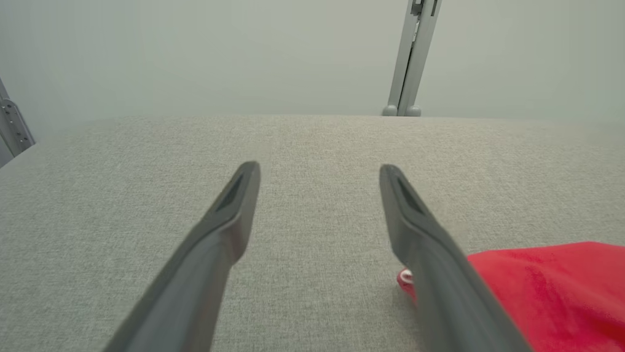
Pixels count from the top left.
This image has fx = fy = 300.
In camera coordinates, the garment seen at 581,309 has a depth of 17.1 cm.
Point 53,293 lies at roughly 19.7 cm from the camera.
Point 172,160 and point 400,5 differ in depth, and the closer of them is point 172,160.
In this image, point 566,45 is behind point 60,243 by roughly 50.0 cm.
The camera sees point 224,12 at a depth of 63.9 cm.
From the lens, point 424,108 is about 82.0 cm away.
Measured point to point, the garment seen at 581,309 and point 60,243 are 35.7 cm apart.
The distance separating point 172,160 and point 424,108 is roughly 70.4 cm.
